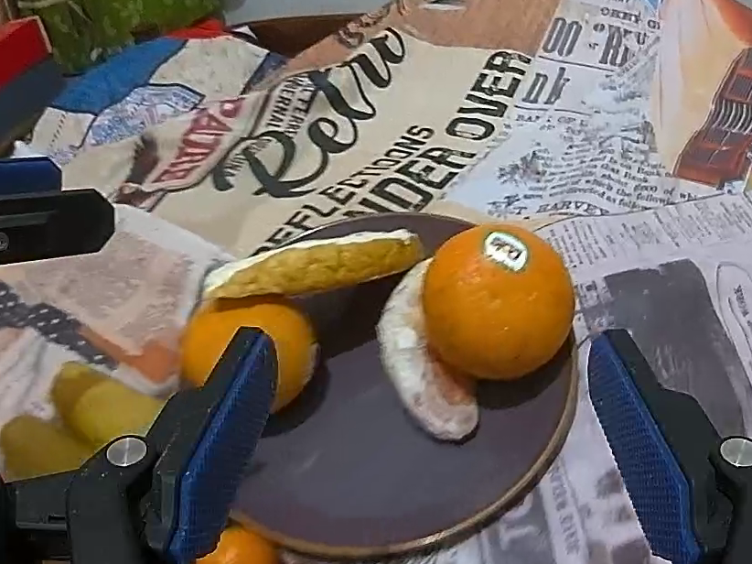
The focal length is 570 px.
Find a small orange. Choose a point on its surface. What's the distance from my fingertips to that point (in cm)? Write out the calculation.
Where the fingertips would meet: at (433, 357), depth ≈ 12.9 cm
Small orange: at (499, 289), depth ≈ 22.1 cm
Forward = object depth − fingertip depth = 22.1 − 12.9 = 9.2 cm
Right of the fingertips ≈ 2.7 cm
Down from the fingertips ≈ -0.1 cm
Total distance = √(forward² + right² + down²) = √(9.2² + 2.7² + (-0.1)²) = 9.6 cm
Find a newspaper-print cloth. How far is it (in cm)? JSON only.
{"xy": [727, 211], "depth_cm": 32.7}
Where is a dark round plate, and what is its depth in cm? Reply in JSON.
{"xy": [346, 475], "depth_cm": 22.3}
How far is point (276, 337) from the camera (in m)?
0.237
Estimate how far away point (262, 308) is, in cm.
24.3
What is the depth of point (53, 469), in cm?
19.5
